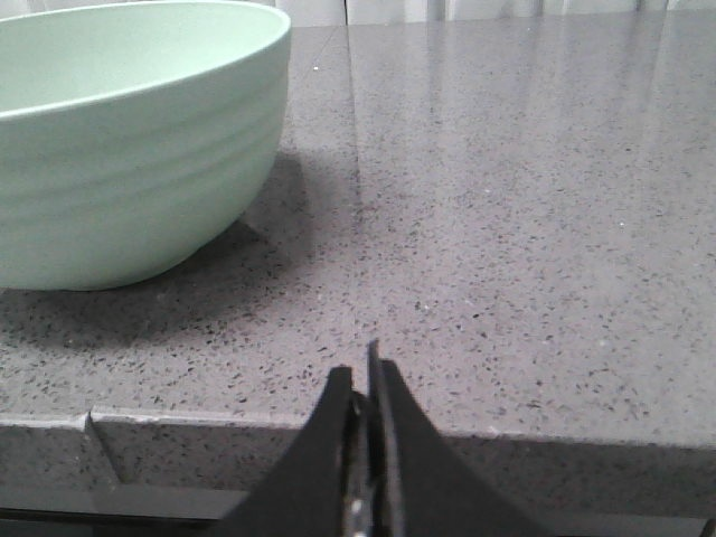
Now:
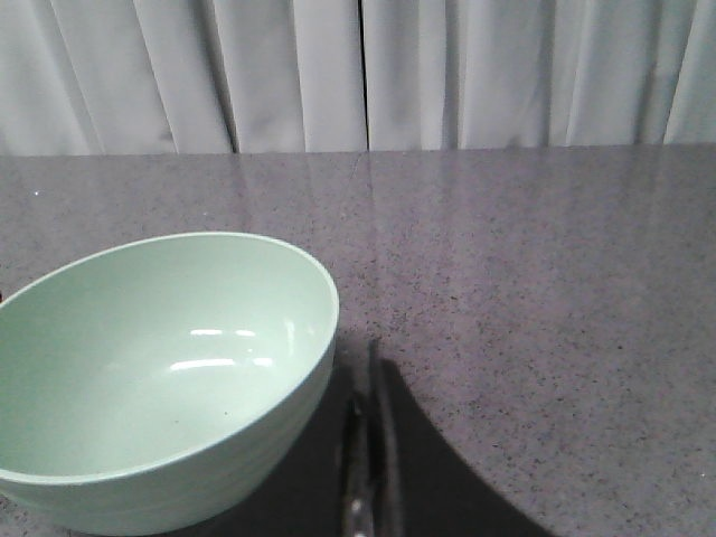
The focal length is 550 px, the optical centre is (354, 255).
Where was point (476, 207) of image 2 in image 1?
[464, 58]
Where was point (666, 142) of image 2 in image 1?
[670, 8]
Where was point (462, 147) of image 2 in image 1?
[449, 18]
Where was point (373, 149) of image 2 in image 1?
[351, 23]
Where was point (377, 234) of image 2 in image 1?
[353, 80]
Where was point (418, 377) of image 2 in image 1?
[396, 181]
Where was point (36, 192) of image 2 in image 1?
out of view
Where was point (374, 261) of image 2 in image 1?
[348, 99]
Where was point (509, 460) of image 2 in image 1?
[502, 239]
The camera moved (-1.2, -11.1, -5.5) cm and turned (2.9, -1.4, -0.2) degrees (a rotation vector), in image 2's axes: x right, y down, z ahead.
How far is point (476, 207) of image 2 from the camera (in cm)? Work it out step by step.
Match in image 1: (464, 58)
Lens distortion: small
Without the rotation = (464, 58) rotated by (-2.9, 1.4, 0.2) degrees = (477, 88)
Parallax in y = 88 − 207 = -119 px
Pixels from centre = 88 − 255 = -167 px
Depth = (focal length × move down − pixels from centre × move ahead) ÷ parallax = (550 × (-11.1) − (-167) × (-5.5)) ÷ (-119) = (-6105 − 918.5) ÷ (-119) = -7023.5 ÷ (-119) = 59.0 cm
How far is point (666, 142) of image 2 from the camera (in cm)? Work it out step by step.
Match in image 1: (670, 8)
Lens distortion: small
Without the rotation = (670, 8) rotated by (-2.9, 1.4, 0.2) degrees = (682, 39)
Parallax in y = 39 − 142 = -103 px
Pixels from centre = 39 − 255 = -216 px
Depth = (focal length × move down − pixels from centre × move ahead) ÷ parallax = (550 × (-11.1) − (-216) × (-5.5)) ÷ (-103) = (-6105 − 1188) ÷ (-103) = -7293 ÷ (-103) = 70.8 cm
